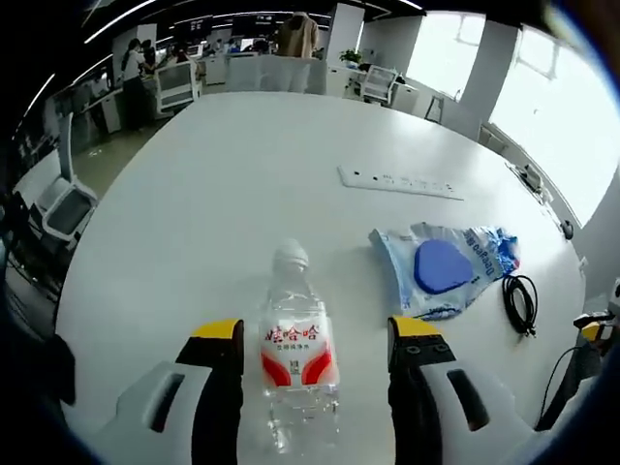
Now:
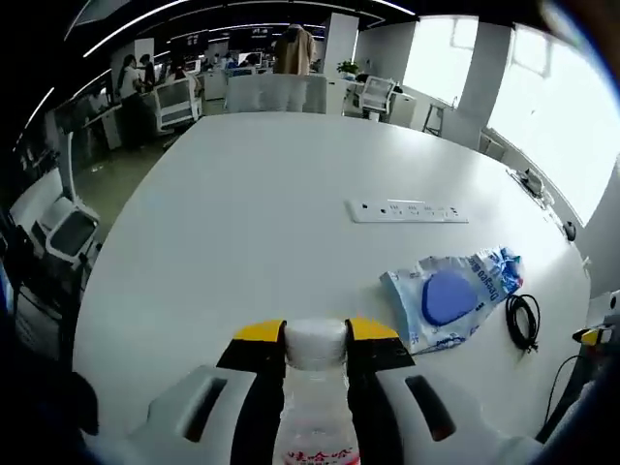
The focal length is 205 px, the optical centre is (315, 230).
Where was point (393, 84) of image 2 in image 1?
[396, 75]
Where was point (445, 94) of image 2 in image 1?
[448, 87]
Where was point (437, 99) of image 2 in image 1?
[440, 92]
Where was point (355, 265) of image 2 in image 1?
[344, 226]
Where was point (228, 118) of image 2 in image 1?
[227, 96]
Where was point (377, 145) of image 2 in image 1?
[374, 125]
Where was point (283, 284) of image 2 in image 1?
[268, 238]
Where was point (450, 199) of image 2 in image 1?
[446, 178]
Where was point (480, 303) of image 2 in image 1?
[476, 277]
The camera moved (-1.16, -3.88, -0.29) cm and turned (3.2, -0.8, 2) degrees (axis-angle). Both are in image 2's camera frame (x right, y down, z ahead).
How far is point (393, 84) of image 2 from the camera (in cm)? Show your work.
In image 1: (396, 75)
Lens distortion: too large to triangulate
Estimated depth ≈ 235.2 cm
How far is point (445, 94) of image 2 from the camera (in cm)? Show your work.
In image 1: (448, 87)
Lens distortion: too large to triangulate
Estimated depth ≈ 222.9 cm
